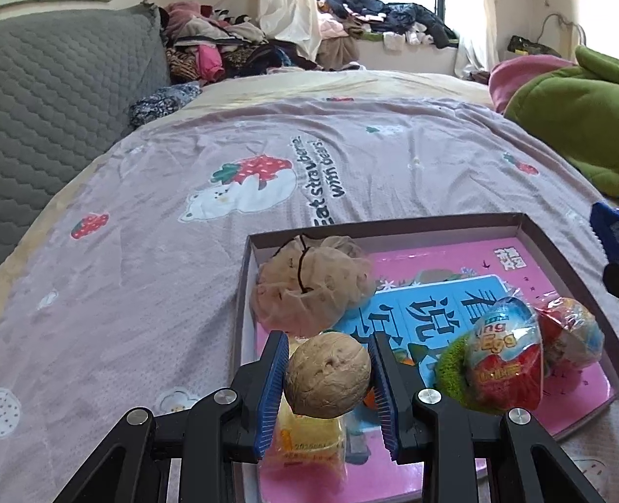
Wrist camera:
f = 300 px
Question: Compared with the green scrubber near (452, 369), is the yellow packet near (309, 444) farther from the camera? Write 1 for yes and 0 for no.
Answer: 0

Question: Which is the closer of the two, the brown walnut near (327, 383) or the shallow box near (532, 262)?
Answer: brown walnut

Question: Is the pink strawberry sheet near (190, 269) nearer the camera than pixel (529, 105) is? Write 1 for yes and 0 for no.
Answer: 1

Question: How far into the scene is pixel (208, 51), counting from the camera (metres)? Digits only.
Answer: 1.293

